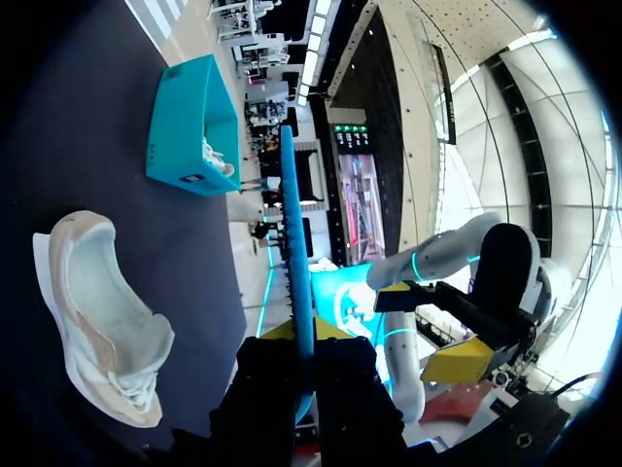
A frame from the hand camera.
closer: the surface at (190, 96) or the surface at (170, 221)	the surface at (190, 96)
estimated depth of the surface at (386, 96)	17ft
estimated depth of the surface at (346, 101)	21ft
